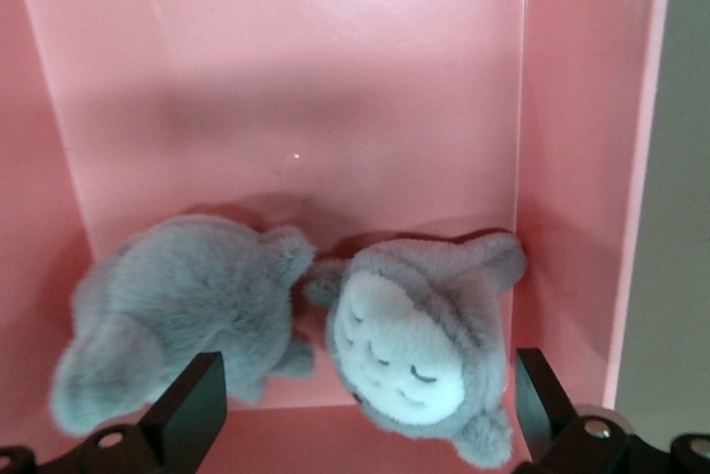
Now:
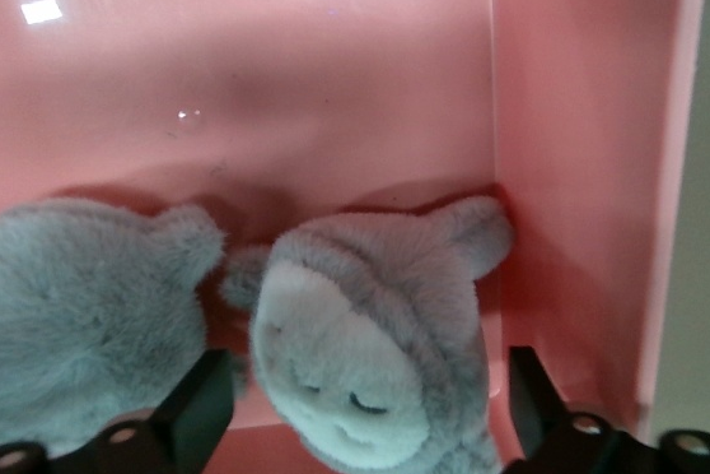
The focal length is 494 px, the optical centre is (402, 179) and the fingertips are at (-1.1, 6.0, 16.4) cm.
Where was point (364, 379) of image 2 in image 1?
[422, 356]
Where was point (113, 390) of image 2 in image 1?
[237, 355]
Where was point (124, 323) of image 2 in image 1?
[250, 307]
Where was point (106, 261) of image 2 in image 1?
[241, 262]
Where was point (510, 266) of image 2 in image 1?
[522, 288]
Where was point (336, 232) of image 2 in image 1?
[402, 252]
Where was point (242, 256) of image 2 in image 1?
[324, 266]
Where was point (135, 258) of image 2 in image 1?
[258, 261]
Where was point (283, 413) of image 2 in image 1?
[352, 384]
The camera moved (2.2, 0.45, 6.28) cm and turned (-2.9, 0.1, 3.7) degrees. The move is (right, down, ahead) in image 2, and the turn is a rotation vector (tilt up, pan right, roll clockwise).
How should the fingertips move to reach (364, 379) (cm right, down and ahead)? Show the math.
Match in image 1: (422, 356)
Lens distortion: small
Without the rotation = (422, 356) rotated by (2.9, -0.1, -3.7) degrees = (431, 327)
Disparity in x = 431 − 364 = 67 px
Pixels from centre = 431 − 402 = 29 px
Depth = (focal length × move right − pixels from centre × move ahead) / disparity = (494 × 2.2 − 29 × 6.28) / 67 = (1086.8 − 182.12) / 67 = 904.68 / 67 = 13.5 cm
Right of the camera = (x − centre x) × depth / focal length = (364 − 402) × 13.5 / 494 = -1.0 cm
Down from the camera = (y − centre y) × depth / focal length = (379 − 179) × 13.5 / 494 = 5.5 cm
From the fingertips = (right, down, depth) − fingertips = (-1.0, 5.5, 13.5) − (-1.1, 6.0, 16.4) = (0.1, -0.5, -2.9) cm
If I closed now, would that point be between the fingertips? maybe
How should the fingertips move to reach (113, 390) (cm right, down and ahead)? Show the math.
Match in image 1: (237, 355)
Lens distortion: small
Without the rotation = (237, 355) rotated by (2.9, -0.1, -3.7) degrees = (250, 337)
Disparity in x = 250 − 113 = 137 px
Pixels from centre = 250 − 402 = -152 px
Depth = (focal length × move right − pixels from centre × move ahead) / disparity = (494 × 2.2 − (-152) × 6.28) / 137 = (1086.8 − (-954.56)) / 137 = 2041.36 / 137 = 14.9 cm
Right of the camera ≈ -8.8 cm
Down from the camera ≈ 6.5 cm
From the fingertips = (right, down, depth) − fingertips = (-8.8, 6.5, 14.9) − (-1.1, 6.0, 16.4) = (-7.7, 0.5, -1.5) cm
If I closed now, would that point be between the fingertips? no
